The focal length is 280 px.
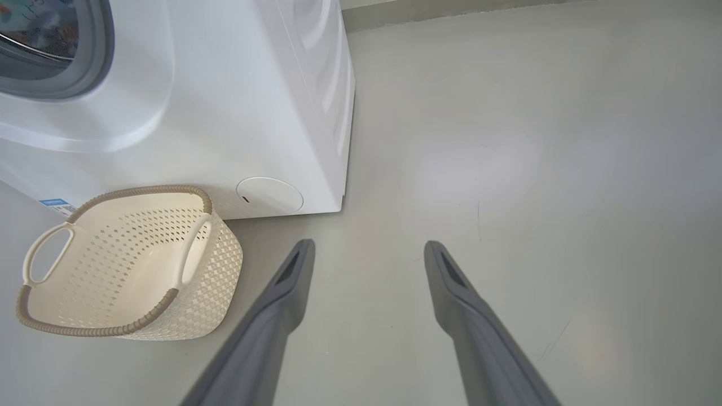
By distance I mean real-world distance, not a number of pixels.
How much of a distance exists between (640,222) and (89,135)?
0.825 m

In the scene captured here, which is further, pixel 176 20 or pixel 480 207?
pixel 480 207

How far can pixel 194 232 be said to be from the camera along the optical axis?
355 mm

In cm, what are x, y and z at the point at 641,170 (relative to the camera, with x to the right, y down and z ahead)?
(48.8, -5.6, 46.5)

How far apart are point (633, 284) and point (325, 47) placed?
22.15 inches

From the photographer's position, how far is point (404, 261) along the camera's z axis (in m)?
0.448

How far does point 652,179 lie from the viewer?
0.451 metres

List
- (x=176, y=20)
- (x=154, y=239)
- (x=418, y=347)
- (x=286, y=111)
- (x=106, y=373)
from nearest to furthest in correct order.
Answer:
(x=176, y=20), (x=286, y=111), (x=418, y=347), (x=106, y=373), (x=154, y=239)

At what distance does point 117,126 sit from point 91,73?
0.080m

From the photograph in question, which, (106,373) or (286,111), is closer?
(286,111)

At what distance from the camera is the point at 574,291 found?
376 mm

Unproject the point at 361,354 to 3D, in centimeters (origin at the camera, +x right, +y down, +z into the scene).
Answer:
(0.2, 20.8, 38.0)

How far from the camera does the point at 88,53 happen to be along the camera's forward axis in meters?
0.282

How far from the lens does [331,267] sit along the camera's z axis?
464 millimetres

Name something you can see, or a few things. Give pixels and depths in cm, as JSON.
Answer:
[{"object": "blue label sticker", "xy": [56, 203], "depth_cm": 50.6}, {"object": "washing machine", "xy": [226, 113], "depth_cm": 32.7}, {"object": "basket", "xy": [130, 264], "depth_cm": 53.0}]

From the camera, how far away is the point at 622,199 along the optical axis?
441 millimetres

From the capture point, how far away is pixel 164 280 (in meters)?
0.516

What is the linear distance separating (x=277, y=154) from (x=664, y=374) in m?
0.549
